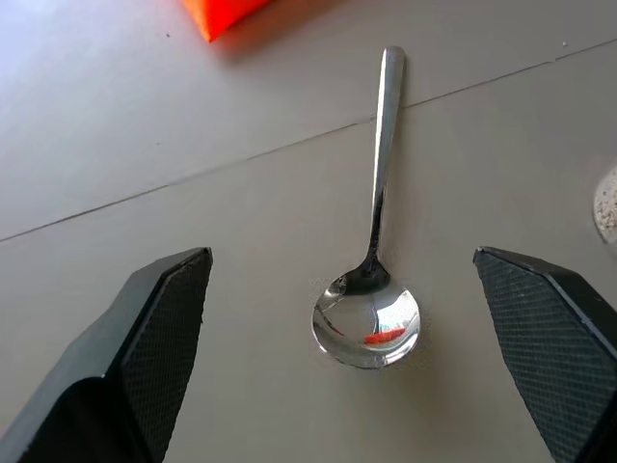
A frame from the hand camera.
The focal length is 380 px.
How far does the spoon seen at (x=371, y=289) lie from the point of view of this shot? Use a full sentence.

The distance between the lens and the spoon seen at (x=371, y=289) is 17.7 cm.

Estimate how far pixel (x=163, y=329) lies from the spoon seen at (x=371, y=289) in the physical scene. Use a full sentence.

A string stretched from the spoon seen at (x=371, y=289) to pixel (x=163, y=329) would measure 12.2 cm.

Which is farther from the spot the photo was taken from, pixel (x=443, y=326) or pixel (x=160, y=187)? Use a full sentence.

Out of pixel (x=443, y=326) and pixel (x=160, y=187), the one further from the camera is pixel (x=160, y=187).

